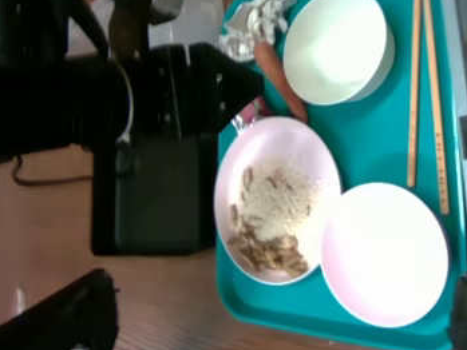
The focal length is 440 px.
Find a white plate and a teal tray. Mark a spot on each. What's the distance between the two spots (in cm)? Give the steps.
White plate: at (386, 255), depth ≈ 40.1 cm
Teal tray: at (361, 128), depth ≈ 45.0 cm
Offset across the image ≈ 11.9 cm
Depth offset = 45.0 - 40.1 = 4.9 cm
Distance = √(offset across the image² + depth offset²) = √(11.9² + 4.9²) = 12.9 cm
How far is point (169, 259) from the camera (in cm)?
62.2
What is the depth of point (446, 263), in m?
0.331
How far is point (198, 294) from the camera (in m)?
0.574
